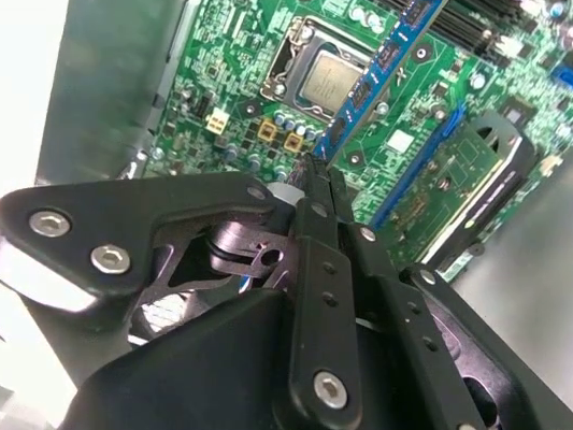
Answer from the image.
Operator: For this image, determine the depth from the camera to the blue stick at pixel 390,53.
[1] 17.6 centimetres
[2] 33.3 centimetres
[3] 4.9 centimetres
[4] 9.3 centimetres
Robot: [1]
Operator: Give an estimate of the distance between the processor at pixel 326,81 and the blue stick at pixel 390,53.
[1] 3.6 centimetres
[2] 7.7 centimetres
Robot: [2]
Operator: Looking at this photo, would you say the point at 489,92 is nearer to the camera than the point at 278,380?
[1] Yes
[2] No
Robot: [2]
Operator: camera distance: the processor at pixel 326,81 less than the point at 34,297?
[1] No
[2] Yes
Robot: [1]
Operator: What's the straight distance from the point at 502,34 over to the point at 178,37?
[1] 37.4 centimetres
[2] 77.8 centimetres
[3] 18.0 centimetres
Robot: [3]
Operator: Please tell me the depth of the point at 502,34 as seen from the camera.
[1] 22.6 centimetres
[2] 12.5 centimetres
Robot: [1]
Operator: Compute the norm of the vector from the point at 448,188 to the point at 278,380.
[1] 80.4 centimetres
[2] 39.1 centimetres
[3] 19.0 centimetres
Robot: [3]
